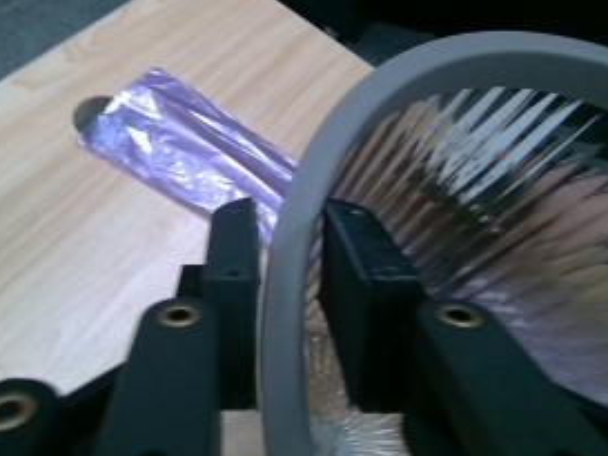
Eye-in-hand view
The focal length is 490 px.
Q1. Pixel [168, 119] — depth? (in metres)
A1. 0.405 m

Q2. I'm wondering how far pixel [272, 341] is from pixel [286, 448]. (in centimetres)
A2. 1.8 cm

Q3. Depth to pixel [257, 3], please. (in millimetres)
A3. 509 mm

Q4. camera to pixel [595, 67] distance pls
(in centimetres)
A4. 17.5 cm

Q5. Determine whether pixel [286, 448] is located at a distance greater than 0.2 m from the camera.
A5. No

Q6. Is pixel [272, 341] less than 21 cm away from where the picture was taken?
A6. Yes

